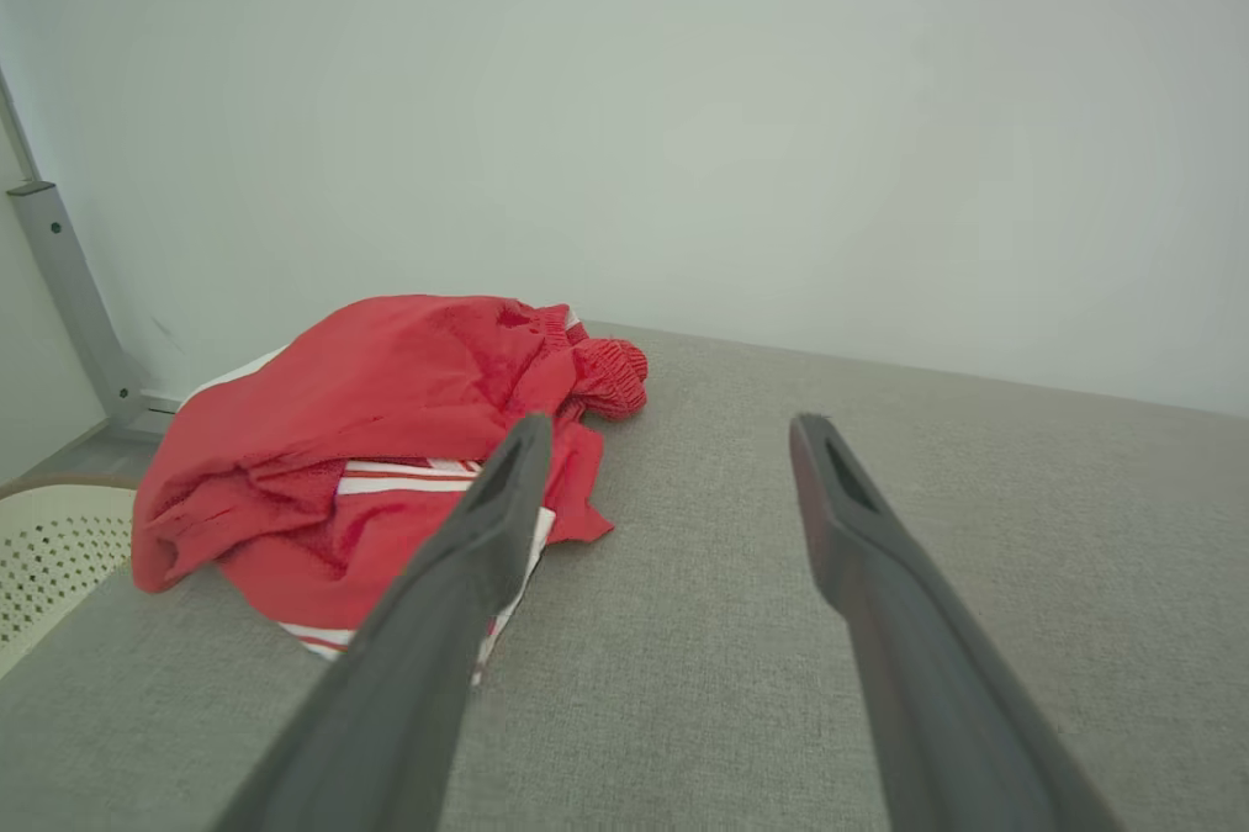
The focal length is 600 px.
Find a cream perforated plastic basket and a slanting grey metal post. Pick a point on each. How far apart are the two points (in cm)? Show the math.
Cream perforated plastic basket: at (63, 525), depth ≈ 58.2 cm
Slanting grey metal post: at (36, 199), depth ≈ 59.3 cm
Gap in the image plane ≈ 34.4 cm
Depth gap = 59.3 - 58.2 = 1.1 cm
Distance = √(gap in the image plane² + depth gap²) = √(34.4² + 1.1²) = 34.4 cm
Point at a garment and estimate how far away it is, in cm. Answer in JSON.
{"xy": [326, 448], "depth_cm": 24.2}
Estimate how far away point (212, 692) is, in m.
0.22
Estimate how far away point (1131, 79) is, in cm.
49.8
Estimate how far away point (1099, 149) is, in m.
0.53
